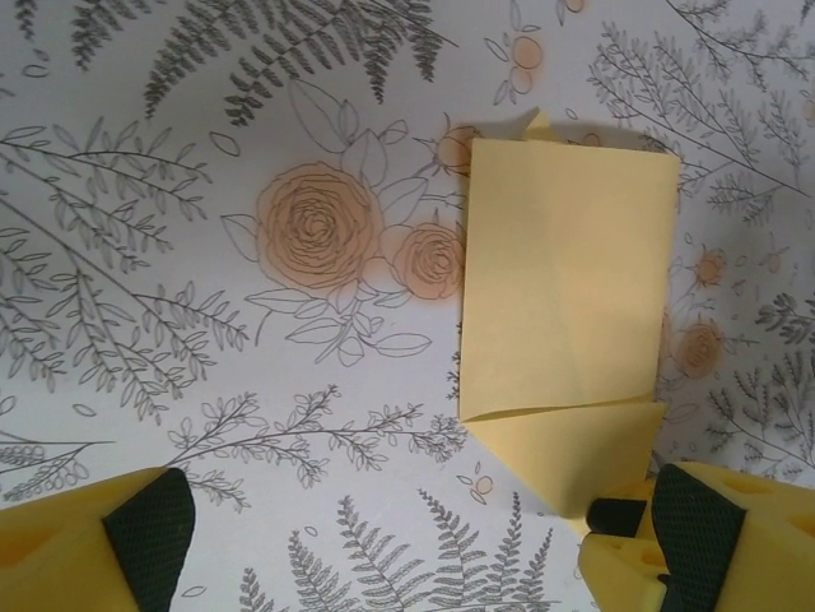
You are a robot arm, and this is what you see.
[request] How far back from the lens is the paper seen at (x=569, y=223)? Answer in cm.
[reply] About 19.3 centimeters.
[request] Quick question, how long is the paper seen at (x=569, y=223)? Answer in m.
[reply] Maybe 0.148 meters.
